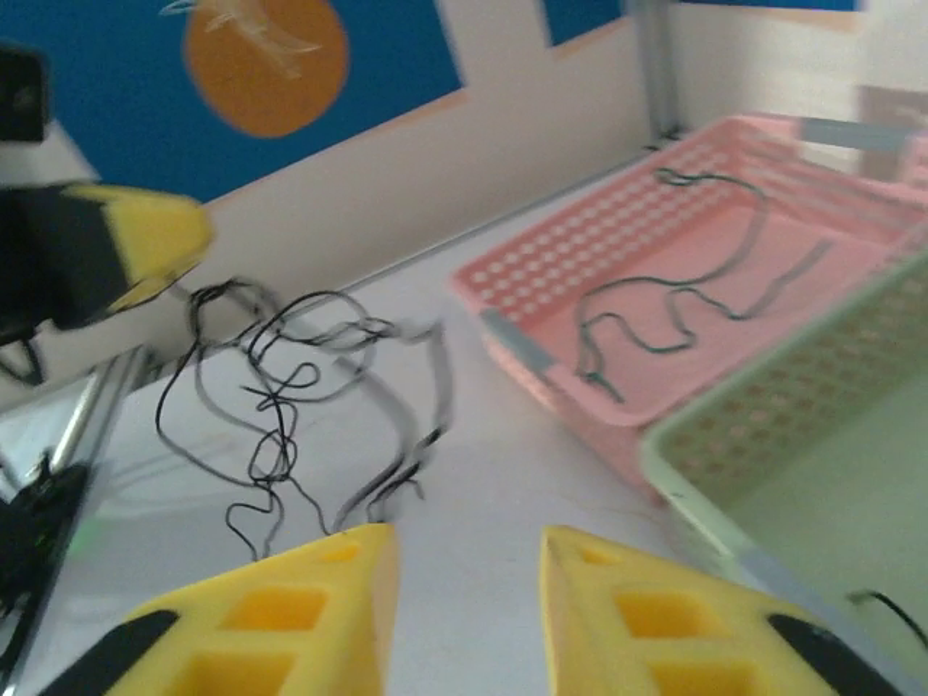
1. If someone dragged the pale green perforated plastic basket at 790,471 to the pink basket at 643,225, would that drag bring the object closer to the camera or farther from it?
farther
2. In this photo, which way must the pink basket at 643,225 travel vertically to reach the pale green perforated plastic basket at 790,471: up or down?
down
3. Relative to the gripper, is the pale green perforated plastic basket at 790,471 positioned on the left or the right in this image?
right
